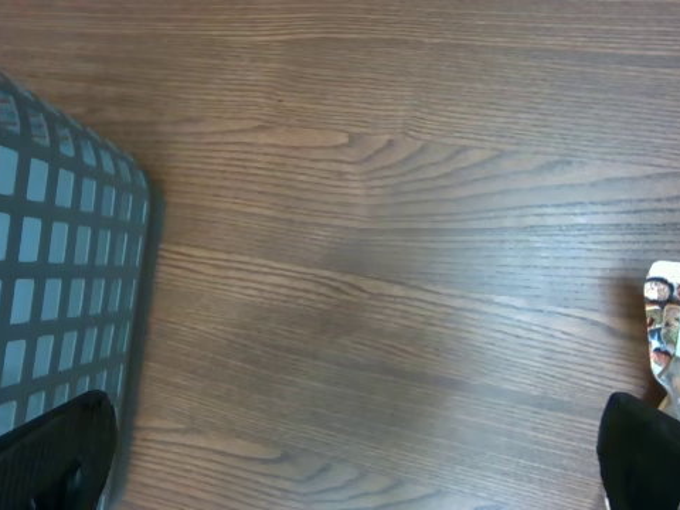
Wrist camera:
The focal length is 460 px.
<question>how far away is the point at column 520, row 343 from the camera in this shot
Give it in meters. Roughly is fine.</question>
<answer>0.36 m.</answer>
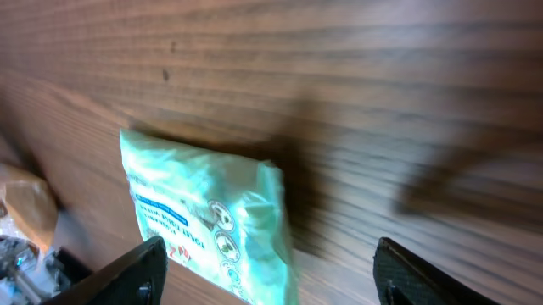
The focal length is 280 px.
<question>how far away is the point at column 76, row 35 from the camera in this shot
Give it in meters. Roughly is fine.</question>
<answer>0.16 m.</answer>
